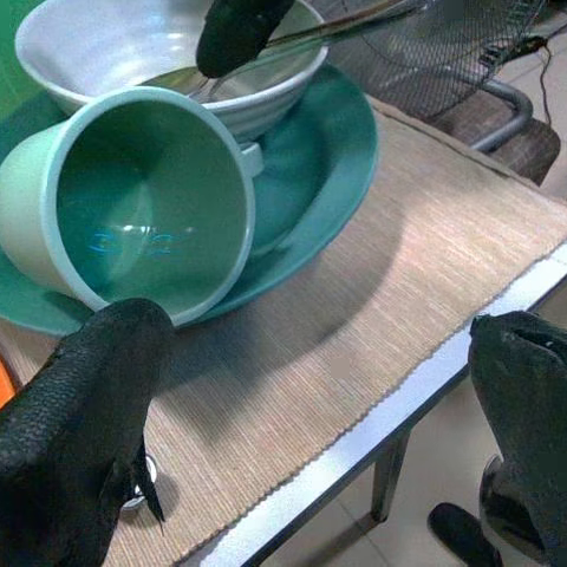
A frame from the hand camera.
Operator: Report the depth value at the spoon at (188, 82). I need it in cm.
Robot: 27.1 centimeters
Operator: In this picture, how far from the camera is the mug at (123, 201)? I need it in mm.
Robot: 213 millimeters
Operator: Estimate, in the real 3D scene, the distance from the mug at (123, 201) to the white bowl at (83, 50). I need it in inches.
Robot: 4.8 inches
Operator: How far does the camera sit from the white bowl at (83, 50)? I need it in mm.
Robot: 273 millimeters
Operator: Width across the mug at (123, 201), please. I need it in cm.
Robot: 9.7 centimeters
